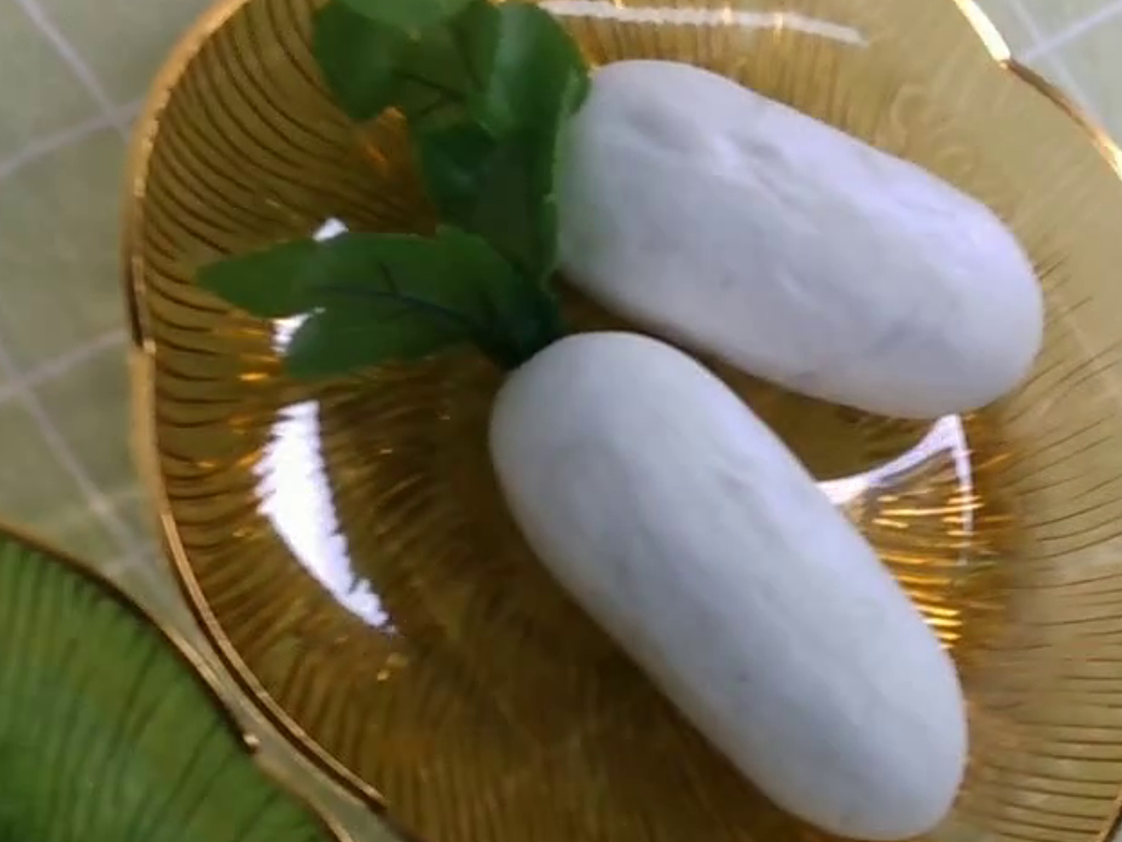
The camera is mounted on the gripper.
If a hook dragged the radish at (763, 237) horizontally until it lined up with the picture's centre, would it move left or right?
Left.
If the photo were flipped horizontally, which side would the radish at (763, 237) be on, right or left?
Left.
